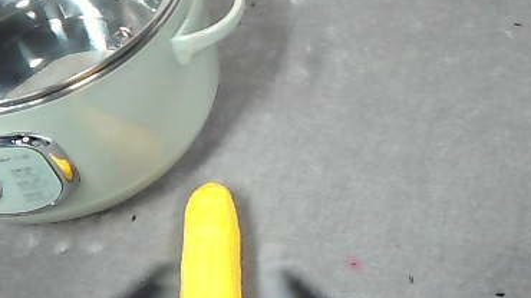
What's the straight-line gap from fingertip to the corn (millimeters)? Estimated at 262 millimeters.
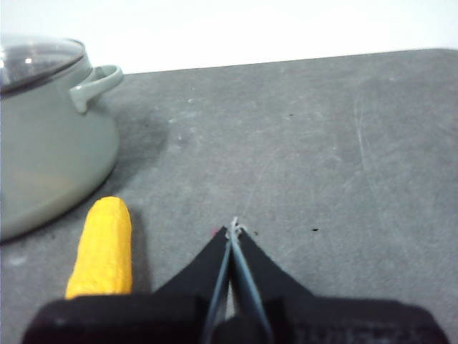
What's the straight-line gap from fingertip to the corn (millimeters)? Estimated at 152 millimeters.
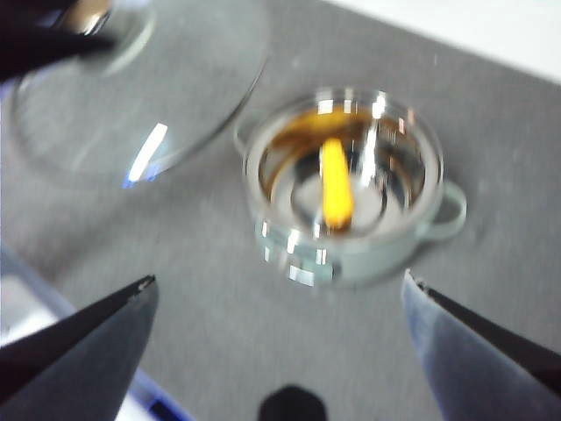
What's the straight-line gap from fingertip to the corn (millimeters)? Estimated at 414 millimeters.
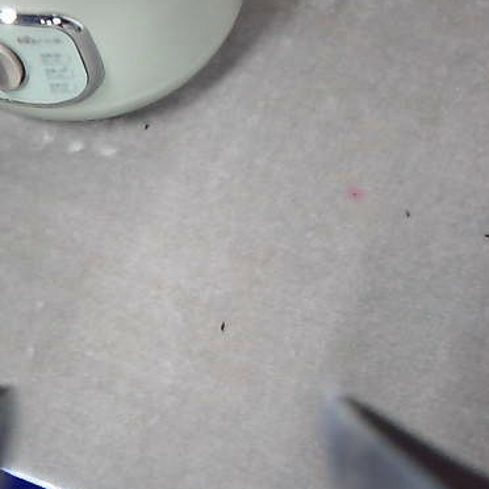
What's the straight-line gap from fingertip to the pot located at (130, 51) (millimeters)? Estimated at 293 millimeters.
